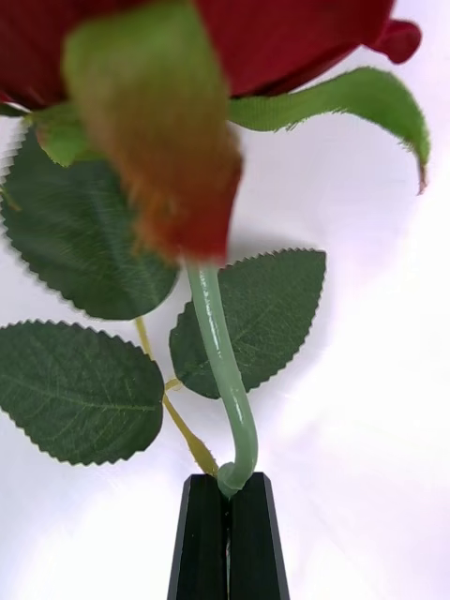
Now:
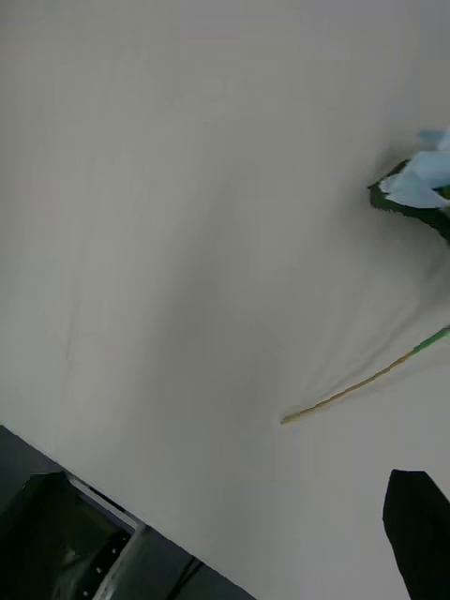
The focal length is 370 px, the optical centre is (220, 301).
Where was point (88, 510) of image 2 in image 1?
out of view
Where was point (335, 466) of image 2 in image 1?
out of view
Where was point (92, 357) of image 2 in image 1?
out of view
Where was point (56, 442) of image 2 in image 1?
out of view
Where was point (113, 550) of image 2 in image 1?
out of view
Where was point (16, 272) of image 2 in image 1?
out of view
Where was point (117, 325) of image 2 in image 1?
out of view
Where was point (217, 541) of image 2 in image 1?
out of view
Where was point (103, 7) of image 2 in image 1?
out of view
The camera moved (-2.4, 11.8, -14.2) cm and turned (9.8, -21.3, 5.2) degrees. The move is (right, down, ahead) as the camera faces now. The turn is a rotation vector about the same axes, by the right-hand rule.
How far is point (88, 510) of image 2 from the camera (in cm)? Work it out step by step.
In image 1: out of view, so can't triangulate
Depth by eye ≈ 67.9 cm
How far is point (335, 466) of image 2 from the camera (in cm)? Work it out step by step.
In image 1: out of view, so can't triangulate
Depth by eye ≈ 30.1 cm
